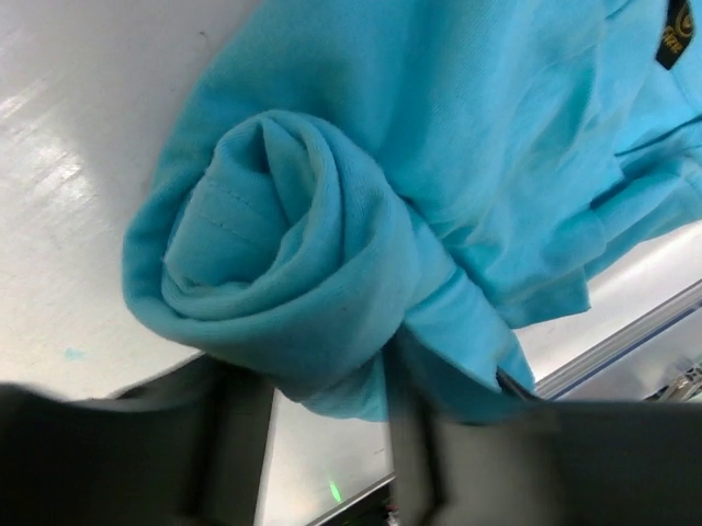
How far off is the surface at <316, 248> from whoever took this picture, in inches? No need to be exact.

Approximately 4 in

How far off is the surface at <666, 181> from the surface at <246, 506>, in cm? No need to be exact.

Approximately 20 cm

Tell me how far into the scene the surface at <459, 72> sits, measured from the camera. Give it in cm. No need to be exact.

Approximately 10 cm

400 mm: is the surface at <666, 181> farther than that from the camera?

No

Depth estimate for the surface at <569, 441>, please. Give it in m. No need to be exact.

Approximately 0.03 m

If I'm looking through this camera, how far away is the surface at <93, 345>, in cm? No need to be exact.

Approximately 14 cm

